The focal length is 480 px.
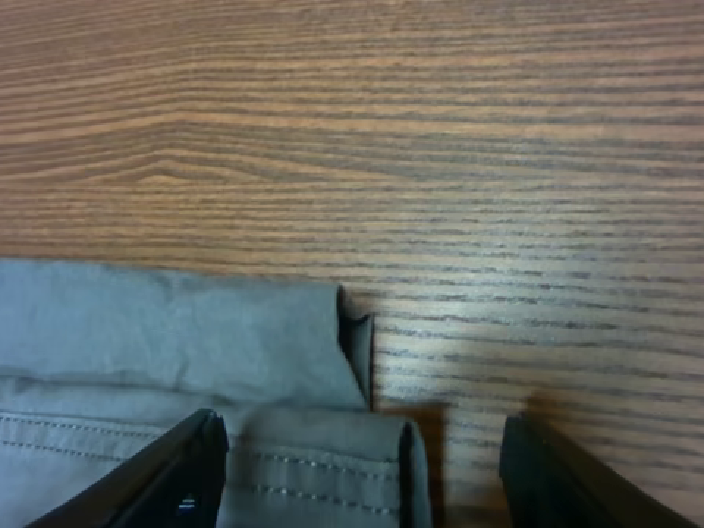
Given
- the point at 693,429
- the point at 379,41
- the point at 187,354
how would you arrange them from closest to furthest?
the point at 693,429
the point at 187,354
the point at 379,41

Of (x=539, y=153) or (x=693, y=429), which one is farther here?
(x=539, y=153)

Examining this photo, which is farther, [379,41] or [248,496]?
[379,41]

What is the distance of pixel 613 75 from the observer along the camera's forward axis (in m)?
0.130

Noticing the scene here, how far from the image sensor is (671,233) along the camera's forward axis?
11.6 centimetres

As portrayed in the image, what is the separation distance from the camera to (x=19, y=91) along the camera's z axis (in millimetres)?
192

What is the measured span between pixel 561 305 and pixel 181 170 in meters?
0.126

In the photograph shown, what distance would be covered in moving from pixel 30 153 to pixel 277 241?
0.112 m

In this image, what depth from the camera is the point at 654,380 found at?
0.110 meters

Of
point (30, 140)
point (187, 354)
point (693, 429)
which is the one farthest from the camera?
point (30, 140)

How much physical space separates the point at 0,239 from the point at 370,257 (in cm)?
14.0

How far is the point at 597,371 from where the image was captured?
114 millimetres

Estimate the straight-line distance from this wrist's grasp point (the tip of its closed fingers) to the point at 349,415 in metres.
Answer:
0.017

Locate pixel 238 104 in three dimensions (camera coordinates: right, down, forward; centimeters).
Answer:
(-3.8, -5.4, 16.2)

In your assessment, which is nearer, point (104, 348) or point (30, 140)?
point (104, 348)

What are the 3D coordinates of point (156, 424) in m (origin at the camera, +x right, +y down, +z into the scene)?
(-0.052, 0.043, 0.127)

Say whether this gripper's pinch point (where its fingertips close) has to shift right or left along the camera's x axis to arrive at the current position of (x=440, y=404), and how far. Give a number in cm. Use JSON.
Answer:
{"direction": "right", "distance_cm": 2.1}

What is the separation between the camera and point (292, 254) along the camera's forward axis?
14.3cm

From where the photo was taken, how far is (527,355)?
119mm

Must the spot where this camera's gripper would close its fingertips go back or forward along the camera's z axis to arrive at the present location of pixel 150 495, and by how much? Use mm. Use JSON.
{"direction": "back", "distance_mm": 30}

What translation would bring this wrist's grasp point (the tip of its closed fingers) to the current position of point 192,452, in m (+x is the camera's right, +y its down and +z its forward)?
(-0.028, -0.003, -0.016)

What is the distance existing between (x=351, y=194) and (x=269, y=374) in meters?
0.058

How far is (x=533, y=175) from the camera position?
0.424ft

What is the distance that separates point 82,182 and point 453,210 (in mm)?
132

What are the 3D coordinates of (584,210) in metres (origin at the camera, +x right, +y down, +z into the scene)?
(0.061, -0.014, 0.124)

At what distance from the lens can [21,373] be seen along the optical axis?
0.147 m
